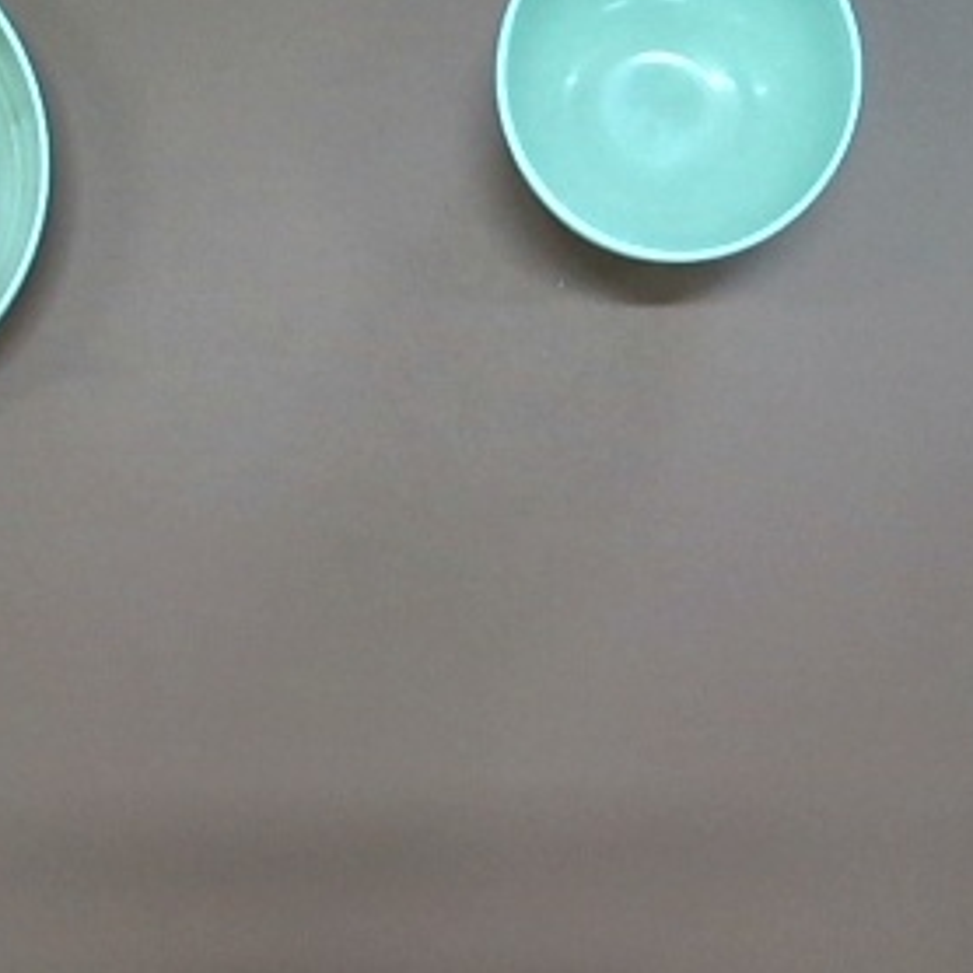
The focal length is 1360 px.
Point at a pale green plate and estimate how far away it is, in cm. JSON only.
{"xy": [677, 47], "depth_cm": 52.5}
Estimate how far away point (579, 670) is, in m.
0.564
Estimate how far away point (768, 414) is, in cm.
55.4
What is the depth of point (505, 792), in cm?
56.9
